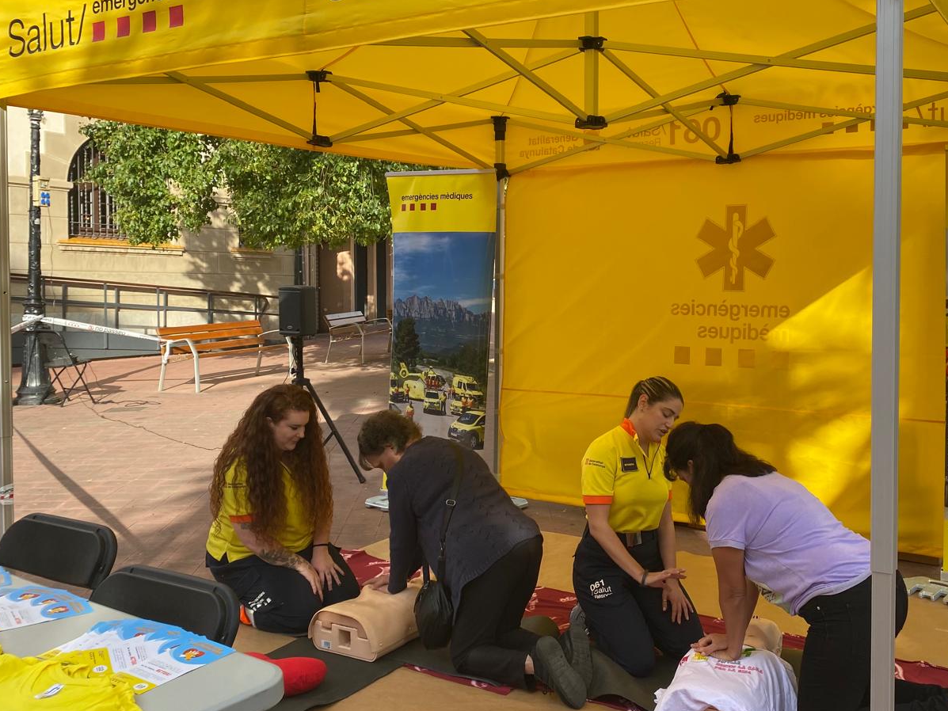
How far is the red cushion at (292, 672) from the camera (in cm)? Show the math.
Edges: (247, 653), (321, 659)
True span ≈ 29.7 cm
Span in pixels = √((321 - 247)² + (659 - 653)²) = 74 px
Focal length ≈ 890 px
Distance = focal length × true span / span in pixels = 890 × 29.7 / 74 = 357.2 cm
